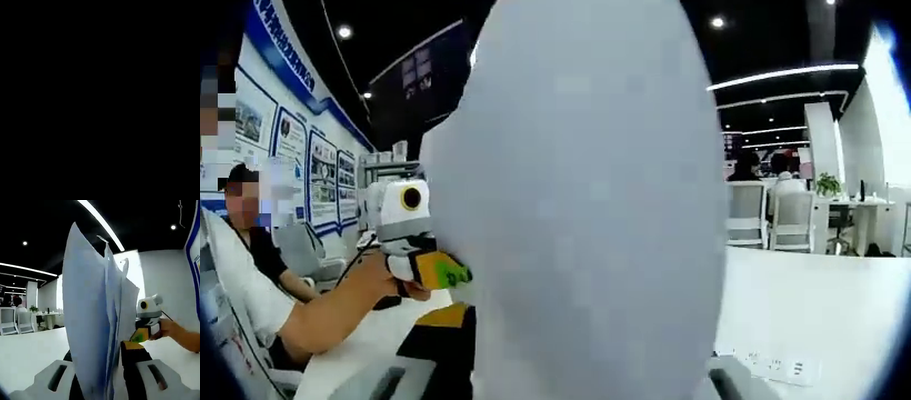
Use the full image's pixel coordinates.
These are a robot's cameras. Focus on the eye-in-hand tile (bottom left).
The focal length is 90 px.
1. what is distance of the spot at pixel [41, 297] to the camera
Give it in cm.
546.8 centimeters from the camera.
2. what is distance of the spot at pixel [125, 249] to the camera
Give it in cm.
253.9 centimeters from the camera.
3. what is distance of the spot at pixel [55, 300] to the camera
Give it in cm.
435.7 centimeters from the camera.
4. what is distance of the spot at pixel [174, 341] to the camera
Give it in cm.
34.2 centimeters from the camera.
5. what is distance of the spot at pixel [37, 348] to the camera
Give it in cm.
37.1 centimeters from the camera.
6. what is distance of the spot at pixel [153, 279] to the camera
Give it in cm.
205.2 centimeters from the camera.
